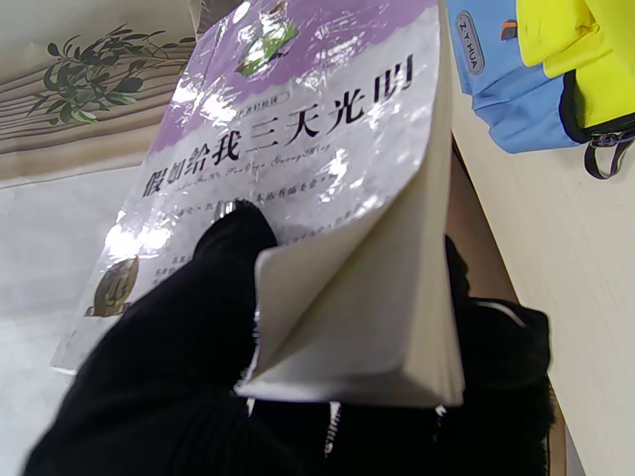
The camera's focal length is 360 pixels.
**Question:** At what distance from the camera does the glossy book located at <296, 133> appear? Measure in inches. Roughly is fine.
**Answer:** 5 inches

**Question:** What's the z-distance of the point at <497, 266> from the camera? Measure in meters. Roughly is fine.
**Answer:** 0.56 meters

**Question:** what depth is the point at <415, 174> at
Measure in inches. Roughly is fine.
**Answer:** 3 inches

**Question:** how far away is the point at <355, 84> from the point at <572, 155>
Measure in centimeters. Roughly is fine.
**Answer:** 35 centimeters

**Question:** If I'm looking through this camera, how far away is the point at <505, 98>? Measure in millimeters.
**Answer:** 381 millimeters

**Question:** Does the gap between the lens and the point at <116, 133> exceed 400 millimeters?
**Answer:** yes

